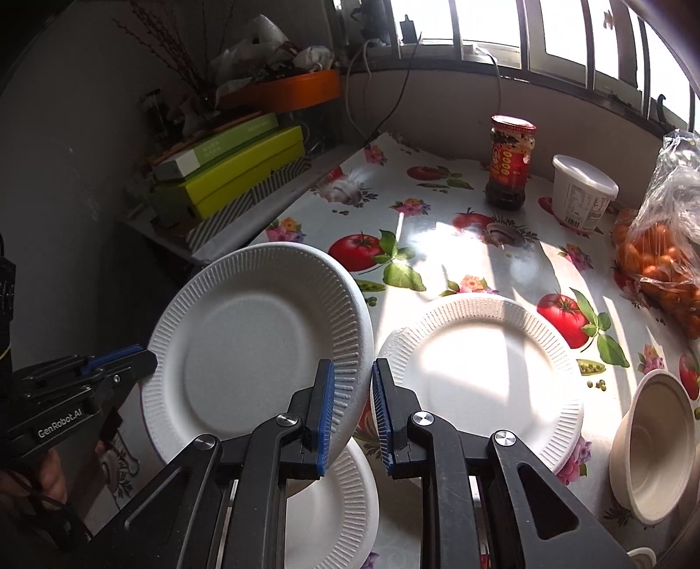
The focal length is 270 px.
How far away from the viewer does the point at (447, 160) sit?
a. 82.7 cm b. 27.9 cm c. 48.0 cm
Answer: c. 48.0 cm
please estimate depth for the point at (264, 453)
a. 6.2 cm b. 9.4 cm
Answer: a. 6.2 cm
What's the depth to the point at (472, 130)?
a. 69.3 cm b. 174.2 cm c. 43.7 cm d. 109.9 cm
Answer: c. 43.7 cm
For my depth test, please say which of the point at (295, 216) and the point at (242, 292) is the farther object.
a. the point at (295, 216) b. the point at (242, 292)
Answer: a. the point at (295, 216)
